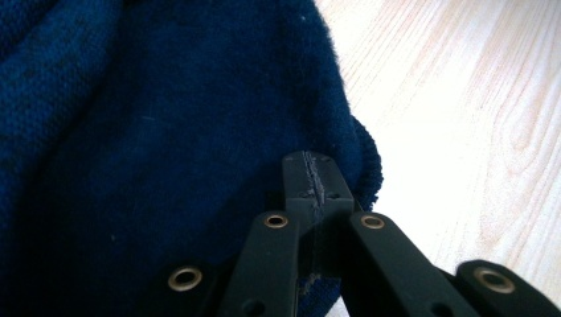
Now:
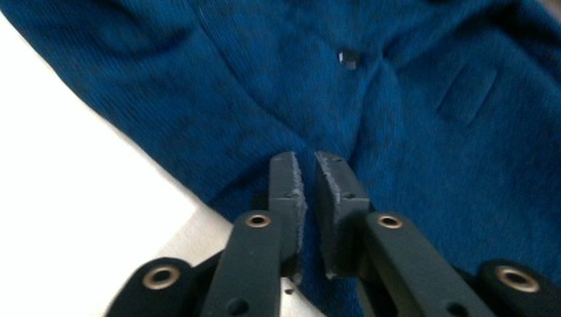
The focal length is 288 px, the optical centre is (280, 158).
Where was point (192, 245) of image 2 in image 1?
hidden
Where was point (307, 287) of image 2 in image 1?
out of view
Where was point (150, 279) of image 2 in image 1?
on the gripper
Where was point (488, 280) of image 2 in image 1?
on the gripper
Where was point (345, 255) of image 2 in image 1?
on the gripper
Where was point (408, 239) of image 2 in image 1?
on the gripper
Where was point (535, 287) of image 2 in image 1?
on the gripper
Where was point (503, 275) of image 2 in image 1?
on the gripper
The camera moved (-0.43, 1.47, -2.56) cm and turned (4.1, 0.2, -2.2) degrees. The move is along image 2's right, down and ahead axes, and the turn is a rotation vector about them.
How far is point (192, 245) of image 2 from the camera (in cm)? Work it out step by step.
Same point in image 1: hidden, so can't triangulate
Depth by eye ≈ 12.0 cm
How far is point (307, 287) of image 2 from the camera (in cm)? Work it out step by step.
Same point in image 1: out of view, so can't triangulate
Depth by eye ≈ 9.8 cm
